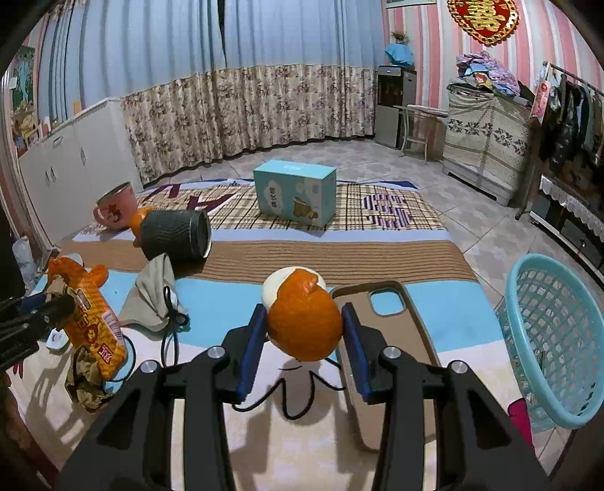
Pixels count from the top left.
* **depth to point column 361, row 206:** 35 centimetres
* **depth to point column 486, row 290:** 76 centimetres
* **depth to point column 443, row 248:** 26 centimetres
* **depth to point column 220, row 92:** 172 centimetres
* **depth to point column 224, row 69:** 160 centimetres
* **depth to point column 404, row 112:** 207 centimetres
